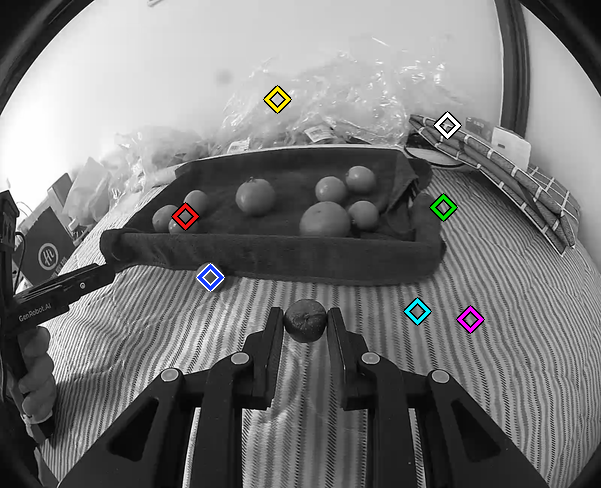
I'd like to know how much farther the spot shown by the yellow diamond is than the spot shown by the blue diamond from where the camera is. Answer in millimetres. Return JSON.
{"estimate_mm": 219}

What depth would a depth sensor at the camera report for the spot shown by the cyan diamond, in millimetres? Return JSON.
{"estimate_mm": 145}

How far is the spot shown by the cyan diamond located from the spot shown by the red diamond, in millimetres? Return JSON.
{"estimate_mm": 238}

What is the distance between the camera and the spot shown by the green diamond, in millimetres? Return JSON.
{"estimate_mm": 234}

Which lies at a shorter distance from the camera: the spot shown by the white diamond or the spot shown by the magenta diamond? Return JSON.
{"estimate": "spot shown by the magenta diamond"}

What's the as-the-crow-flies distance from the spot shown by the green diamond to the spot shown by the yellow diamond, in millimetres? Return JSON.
{"estimate_mm": 376}

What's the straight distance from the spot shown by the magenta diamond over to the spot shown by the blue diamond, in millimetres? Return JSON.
{"estimate_mm": 201}

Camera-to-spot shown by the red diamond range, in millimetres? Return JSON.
{"estimate_mm": 225}

